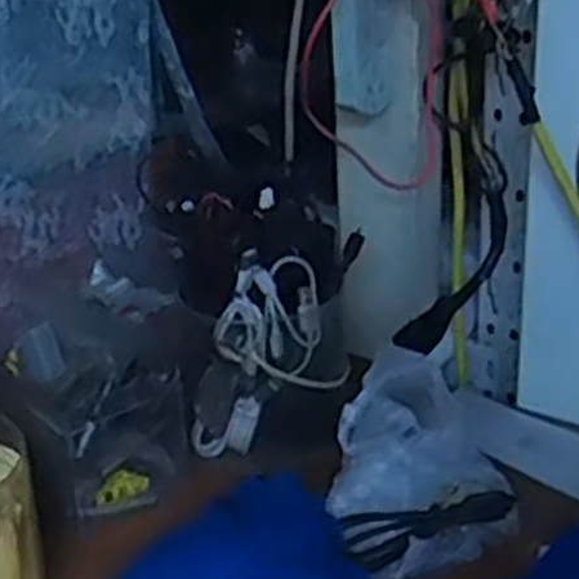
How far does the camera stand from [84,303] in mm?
783

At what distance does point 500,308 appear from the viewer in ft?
2.707

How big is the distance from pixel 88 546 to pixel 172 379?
11.7cm

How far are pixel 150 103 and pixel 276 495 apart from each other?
0.423 metres

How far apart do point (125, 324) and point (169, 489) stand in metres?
0.130

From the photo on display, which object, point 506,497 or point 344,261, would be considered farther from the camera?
point 344,261

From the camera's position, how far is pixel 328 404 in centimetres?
72.9

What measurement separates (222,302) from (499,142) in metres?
0.261

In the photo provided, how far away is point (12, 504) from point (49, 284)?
0.325 m

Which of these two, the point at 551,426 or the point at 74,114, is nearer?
the point at 551,426

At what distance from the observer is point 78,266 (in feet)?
2.805

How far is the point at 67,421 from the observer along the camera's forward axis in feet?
2.093

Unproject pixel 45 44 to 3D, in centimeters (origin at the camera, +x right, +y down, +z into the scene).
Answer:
(-18.4, -18.5, 80.0)

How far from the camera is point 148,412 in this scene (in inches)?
26.40

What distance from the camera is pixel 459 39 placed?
74.3 cm

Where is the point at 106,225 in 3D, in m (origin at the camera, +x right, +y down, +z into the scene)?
(-0.153, -0.054, 0.873)

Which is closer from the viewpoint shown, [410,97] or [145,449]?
[145,449]

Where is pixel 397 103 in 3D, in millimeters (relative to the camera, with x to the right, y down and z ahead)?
(82, -139, 777)

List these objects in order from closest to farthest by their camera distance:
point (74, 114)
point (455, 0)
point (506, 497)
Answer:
point (506, 497)
point (455, 0)
point (74, 114)

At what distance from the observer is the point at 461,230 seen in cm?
81.8

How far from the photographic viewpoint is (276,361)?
26.92 inches

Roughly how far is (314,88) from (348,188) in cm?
8.4

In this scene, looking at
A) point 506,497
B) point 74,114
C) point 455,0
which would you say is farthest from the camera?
point 74,114
